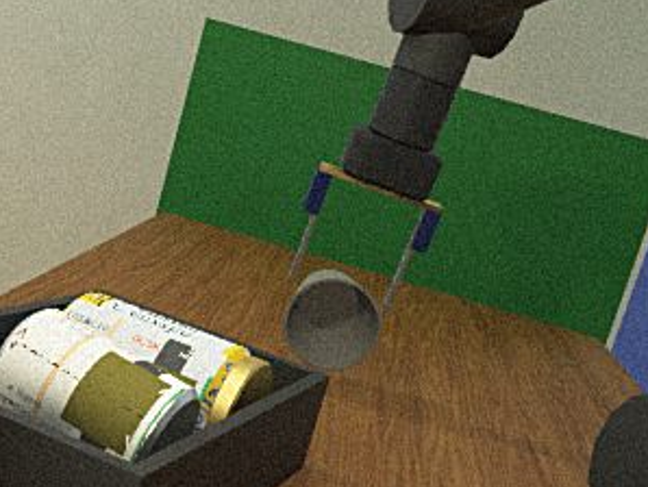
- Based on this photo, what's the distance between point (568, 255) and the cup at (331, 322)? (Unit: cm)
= 77.4
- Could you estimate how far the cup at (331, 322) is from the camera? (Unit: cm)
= 111.2
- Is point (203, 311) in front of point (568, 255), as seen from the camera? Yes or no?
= Yes
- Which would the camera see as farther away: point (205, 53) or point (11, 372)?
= point (205, 53)
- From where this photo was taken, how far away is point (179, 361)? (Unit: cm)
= 73.0
